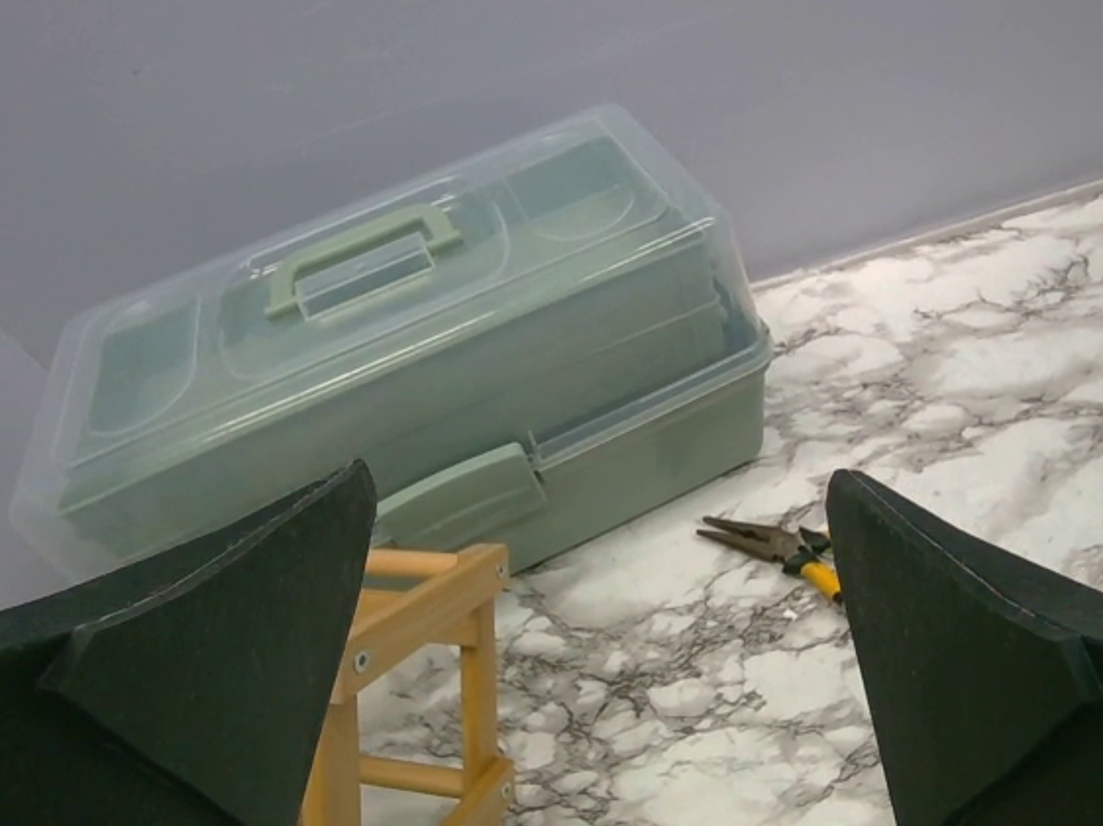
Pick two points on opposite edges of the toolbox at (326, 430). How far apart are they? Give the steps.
Actual size ~ 40.5 cm
Edge pixels: (37, 547), (740, 265)
Size in the image = sqrt((740 - 37)**2 + (547 - 265)**2) = 757 px
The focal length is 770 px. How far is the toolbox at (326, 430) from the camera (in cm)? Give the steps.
Distance from the camera = focal length * actual size / size in the image = 770 * 40.5 / 757 = 41.2 cm
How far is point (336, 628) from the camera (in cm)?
13.1
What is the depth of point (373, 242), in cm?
47.9
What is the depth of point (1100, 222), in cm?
65.6
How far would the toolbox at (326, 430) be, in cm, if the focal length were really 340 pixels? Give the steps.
Distance from the camera = focal length * actual size / size in the image = 340 * 40.5 / 757 = 18.2 cm
